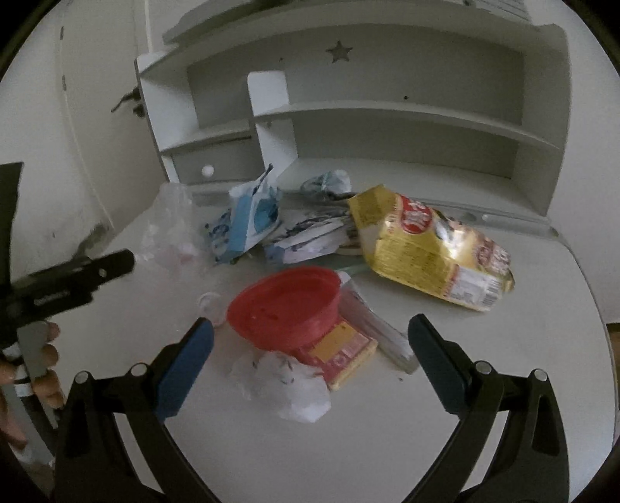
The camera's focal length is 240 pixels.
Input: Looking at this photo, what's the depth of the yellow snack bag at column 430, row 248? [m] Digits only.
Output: 0.172
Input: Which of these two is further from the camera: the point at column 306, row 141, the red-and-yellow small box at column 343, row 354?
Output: point at column 306, row 141
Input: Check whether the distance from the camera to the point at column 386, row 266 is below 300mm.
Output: Yes
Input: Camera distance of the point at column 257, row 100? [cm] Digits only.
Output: 32.6
